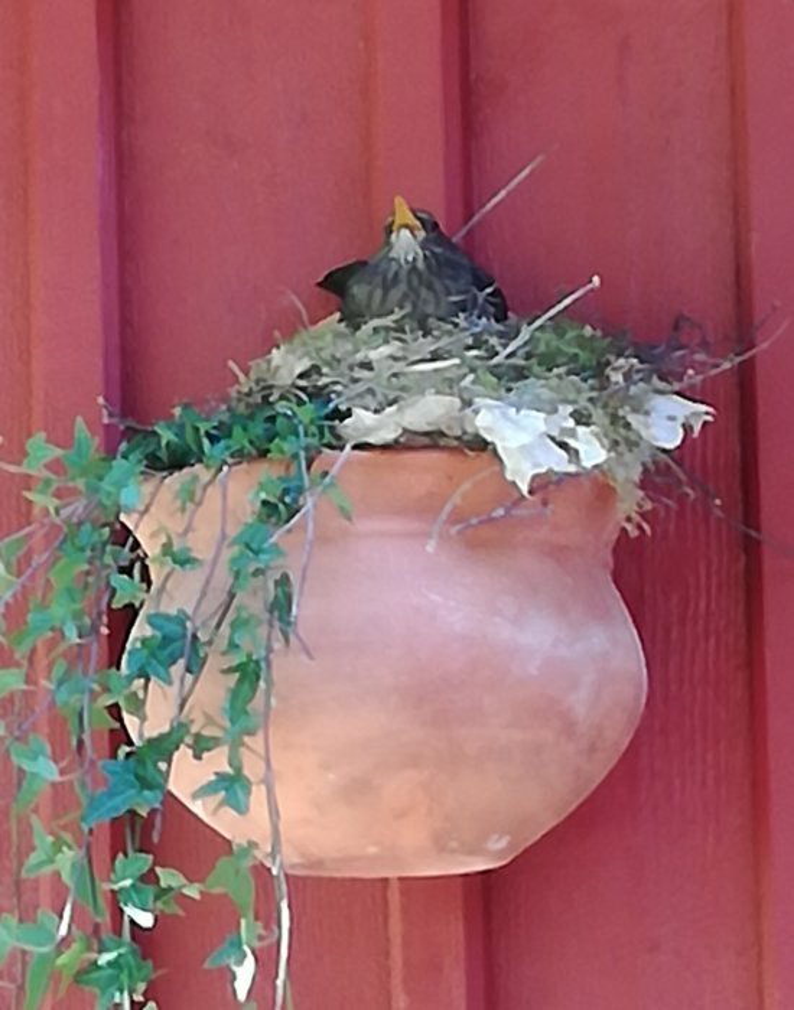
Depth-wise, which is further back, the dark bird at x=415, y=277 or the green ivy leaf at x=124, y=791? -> The dark bird is farther.
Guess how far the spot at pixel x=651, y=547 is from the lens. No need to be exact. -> Approximately 1.8 m.
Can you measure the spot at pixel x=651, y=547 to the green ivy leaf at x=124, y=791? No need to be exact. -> Straight line: 0.5 m.
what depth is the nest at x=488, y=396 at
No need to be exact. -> Its depth is about 1.6 m.
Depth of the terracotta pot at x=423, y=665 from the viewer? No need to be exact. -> The terracotta pot at x=423, y=665 sits about 1.5 m away.
